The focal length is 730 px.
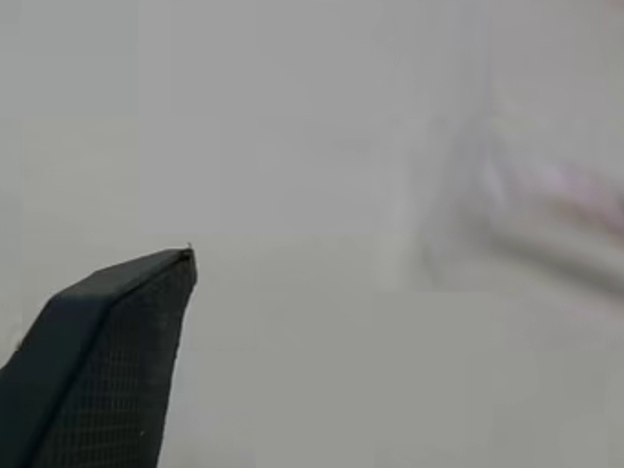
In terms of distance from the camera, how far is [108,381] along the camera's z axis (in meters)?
0.074

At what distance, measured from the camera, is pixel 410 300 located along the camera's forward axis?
0.232 meters

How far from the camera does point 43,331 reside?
0.244ft

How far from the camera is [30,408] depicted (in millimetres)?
64

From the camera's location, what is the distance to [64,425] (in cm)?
6.6

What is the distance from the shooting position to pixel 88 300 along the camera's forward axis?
0.078 metres

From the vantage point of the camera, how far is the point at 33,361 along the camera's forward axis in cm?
7.0

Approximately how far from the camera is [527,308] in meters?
0.233

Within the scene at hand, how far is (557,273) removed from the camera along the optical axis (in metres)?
0.244
